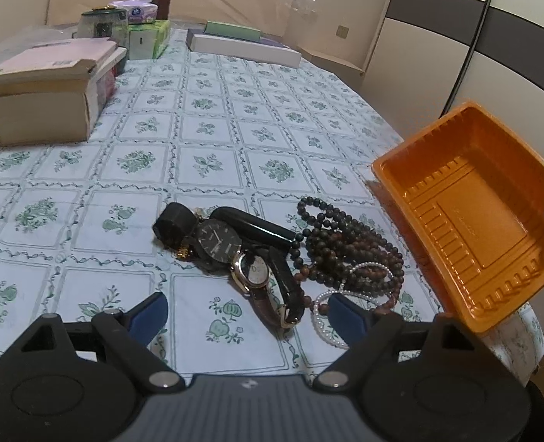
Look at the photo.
<question>How far into the scene is the surface at (221, 81), counting from the camera? Round it.</question>
<answer>about 57 centimeters</answer>
<question>How far into the scene is the surface at (106, 425), counting from the camera? Round it.</question>
<answer>about 4 centimeters</answer>
<question>How far into the scene is the surface at (20, 314), counting from the camera? Round it.</question>
<answer>about 13 centimeters</answer>
